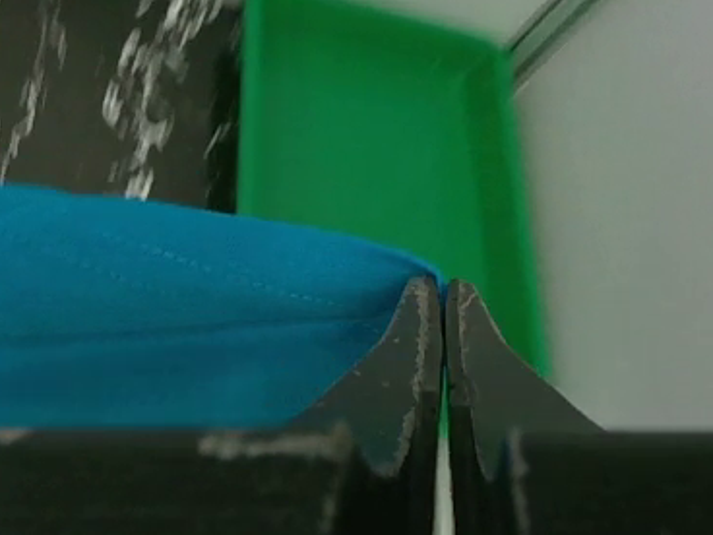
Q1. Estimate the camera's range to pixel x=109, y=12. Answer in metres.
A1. 0.626 m

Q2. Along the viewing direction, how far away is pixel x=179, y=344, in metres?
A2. 0.166 m

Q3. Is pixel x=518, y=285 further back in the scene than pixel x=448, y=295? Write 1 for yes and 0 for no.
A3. 1

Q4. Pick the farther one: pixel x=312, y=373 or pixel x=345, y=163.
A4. pixel x=345, y=163

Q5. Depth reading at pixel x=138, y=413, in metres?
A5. 0.165 m

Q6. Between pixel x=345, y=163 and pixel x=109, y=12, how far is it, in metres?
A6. 0.227 m

